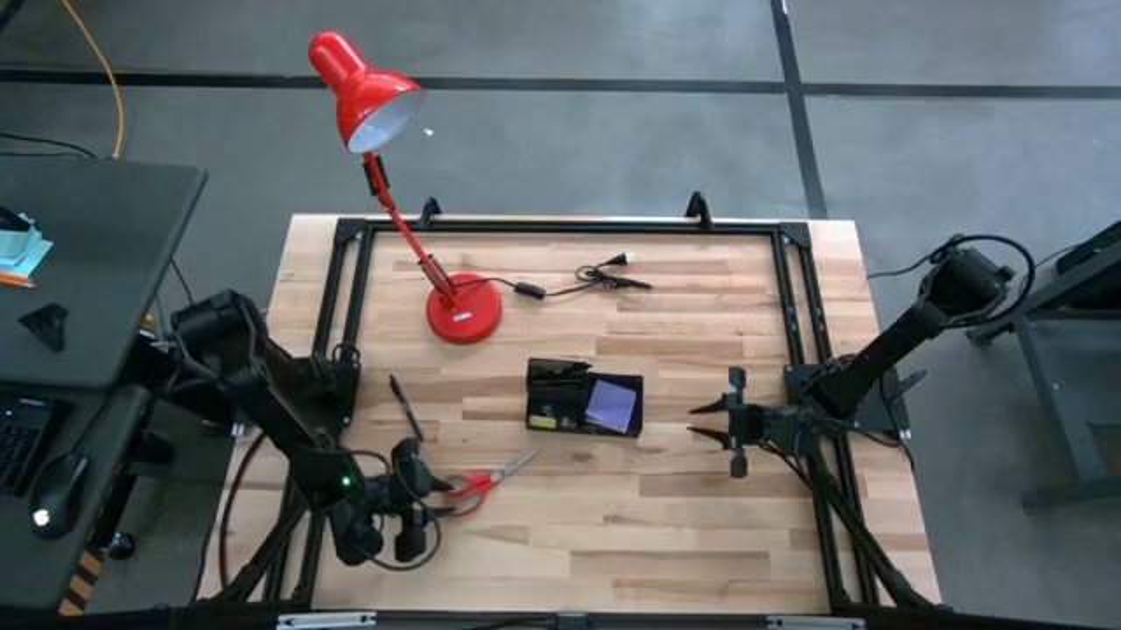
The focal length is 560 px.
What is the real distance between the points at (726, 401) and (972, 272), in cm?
38.9
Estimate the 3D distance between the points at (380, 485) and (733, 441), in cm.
56.6
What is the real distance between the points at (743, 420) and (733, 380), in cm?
8.7
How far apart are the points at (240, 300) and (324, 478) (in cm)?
26.8
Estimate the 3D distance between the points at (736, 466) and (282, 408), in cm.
67.4
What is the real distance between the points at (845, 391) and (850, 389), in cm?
0.8
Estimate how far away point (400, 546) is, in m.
0.841
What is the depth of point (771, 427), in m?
0.885
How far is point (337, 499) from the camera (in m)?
0.777
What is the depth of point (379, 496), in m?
0.836
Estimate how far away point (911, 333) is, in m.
0.751
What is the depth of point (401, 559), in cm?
83.8
